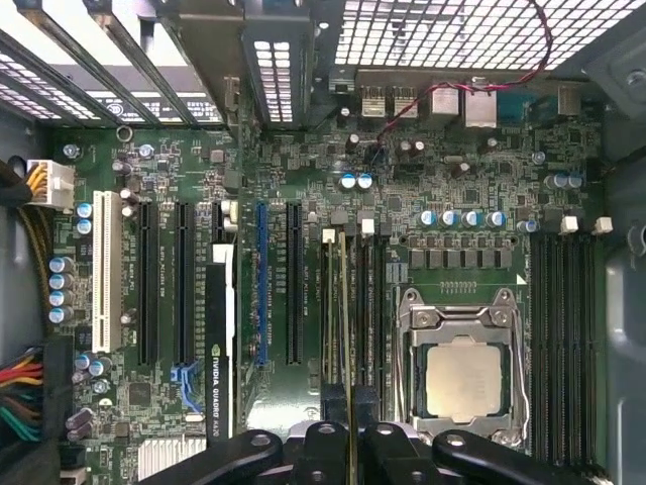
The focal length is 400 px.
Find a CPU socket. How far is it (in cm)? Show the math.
Pixel: (464, 379)
Edges: (396, 366), (523, 367)
Size in the image = √((523 − 396)² + (367 − 366)²) = 127 px
Real size ≈ 7.5 cm
Depth = focal length × real size ÷ size in the image = 400 × 7.5 ÷ 127 = 23.6 cm
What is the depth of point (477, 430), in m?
0.227
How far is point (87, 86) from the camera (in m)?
0.173
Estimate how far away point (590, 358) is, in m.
0.234
